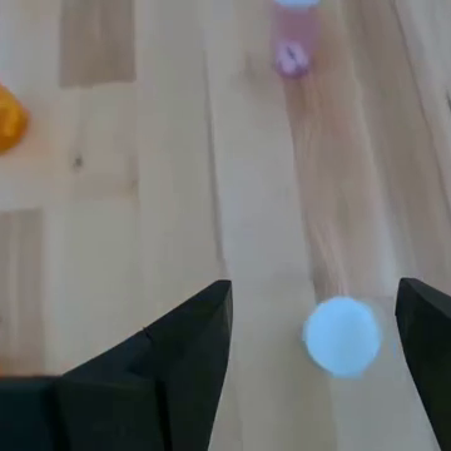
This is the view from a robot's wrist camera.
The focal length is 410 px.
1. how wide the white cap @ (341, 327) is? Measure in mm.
25 mm
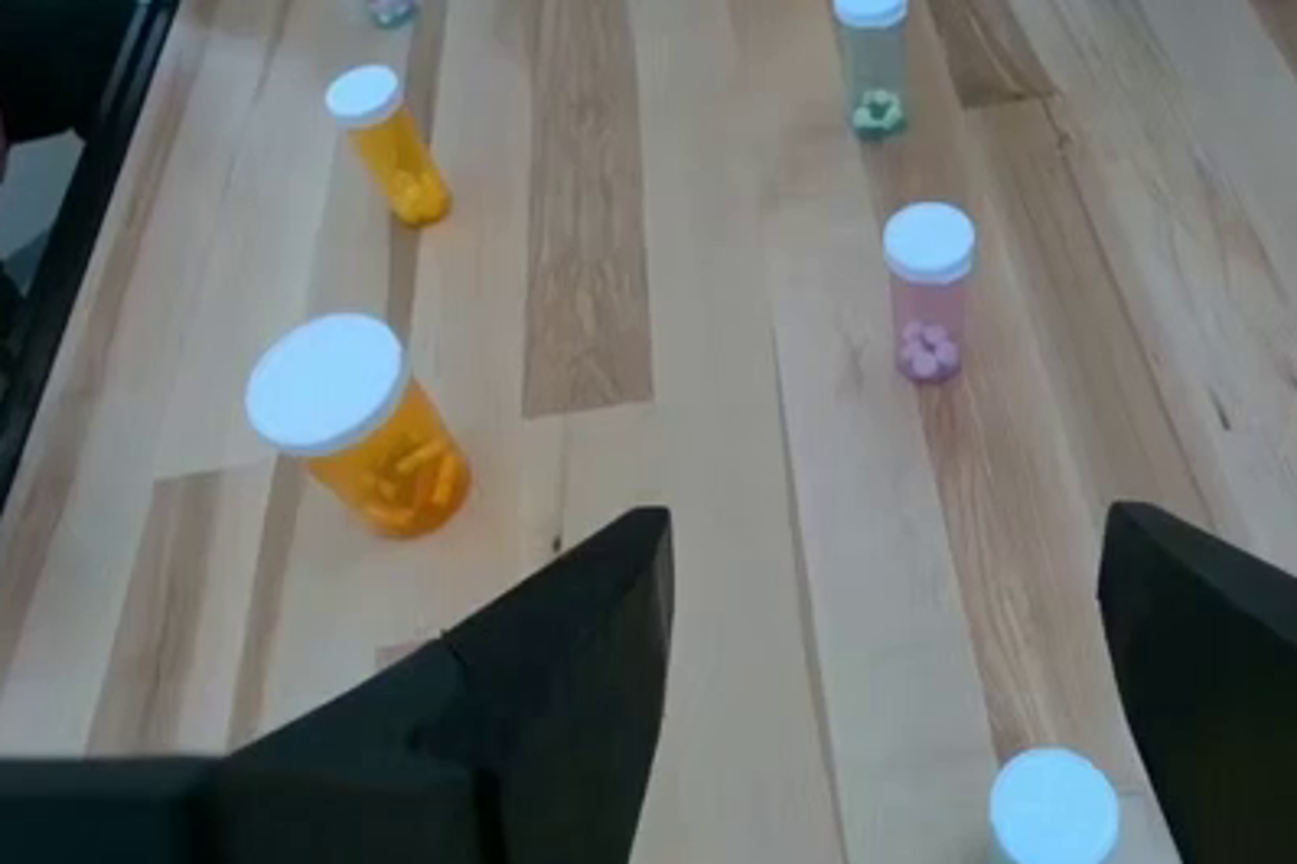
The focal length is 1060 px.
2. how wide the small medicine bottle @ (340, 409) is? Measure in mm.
41 mm
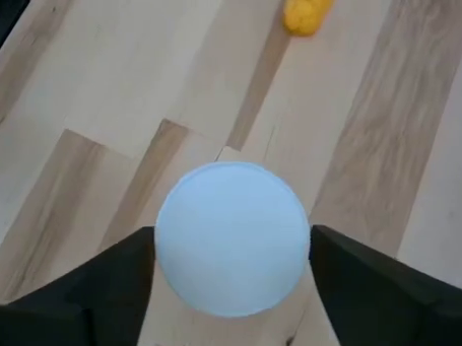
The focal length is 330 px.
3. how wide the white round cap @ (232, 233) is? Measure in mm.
44 mm
